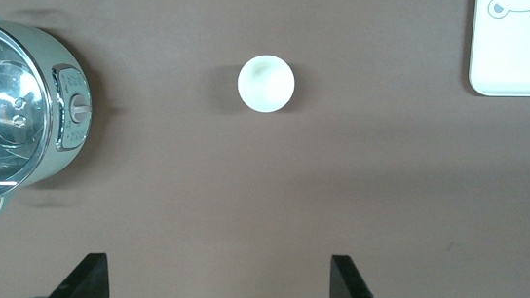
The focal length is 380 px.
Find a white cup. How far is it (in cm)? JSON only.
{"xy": [266, 79], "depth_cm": 51.5}
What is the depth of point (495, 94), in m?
0.575
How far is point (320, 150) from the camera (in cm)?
60.6
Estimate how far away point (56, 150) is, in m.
0.511
